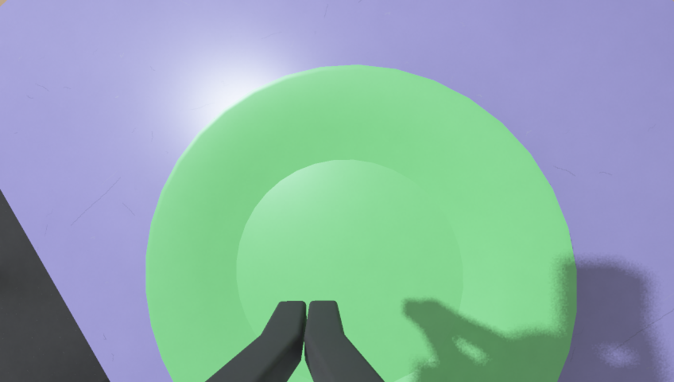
- what's the real distance point x=621, y=122 to point x=188, y=239
A) 27 centimeters B) 9 centimeters C) 15 centimeters
- A
- Tell me how far into the scene the plate near x=364, y=232 sits, measured from the camera.
A) 12 centimeters B) 7 centimeters C) 21 centimeters
- C
- What distance separates point x=188, y=239 from the camera?
A) 12 centimeters B) 22 centimeters
- B
- Ranking point x=153, y=185 and point x=621, y=122 by distance from the camera, which comes out farther?
A) point x=621, y=122 B) point x=153, y=185
- B
- distance from camera to point x=518, y=67?
A) 10 centimeters B) 20 centimeters
- B
- What's the range from the camera to point x=52, y=314?
A) 602 centimeters B) 128 centimeters C) 278 centimeters
- B
- So how far away from us is point x=209, y=287 in this picture?
A) 22 centimeters B) 13 centimeters
- A
